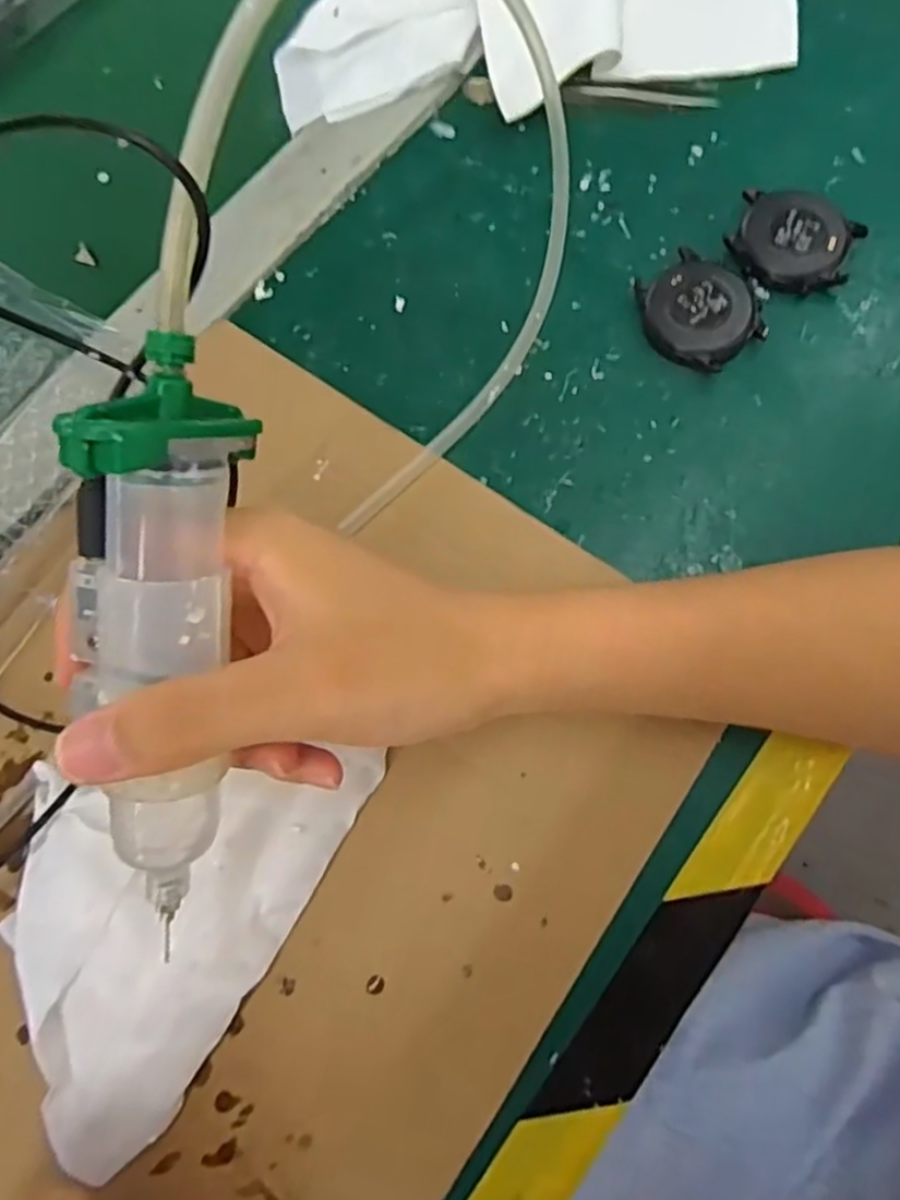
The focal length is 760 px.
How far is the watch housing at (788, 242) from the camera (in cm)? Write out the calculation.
Edges: (725, 238), (864, 237)
Actual span ≈ 5.9 cm
Apparent span = sqrt((864 - 725)^2 + (238 - 237)^2) = 139 px
Depth = focal length * actual span / apparent span = 760 * 5.9 / 139 = 32.3 cm
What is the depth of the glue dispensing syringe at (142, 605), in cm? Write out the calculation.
Edges: (150, 334), (186, 888)
Actual span ≈ 13.5 cm
Apparent span = sqrt((186 - 150)^2 + (888 - 334)^2) = 555 px
Depth = focal length * actual span / apparent span = 760 * 13.5 / 555 = 18.5 cm
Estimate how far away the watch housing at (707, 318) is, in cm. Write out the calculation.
Edges: (667, 267), (733, 359)
Actual span ≈ 4.6 cm
Apparent span = sqrt((733 - 667)^2 + (359 - 267)^2) = 113 px
Depth = focal length * actual span / apparent span = 760 * 4.6 / 113 = 30.9 cm
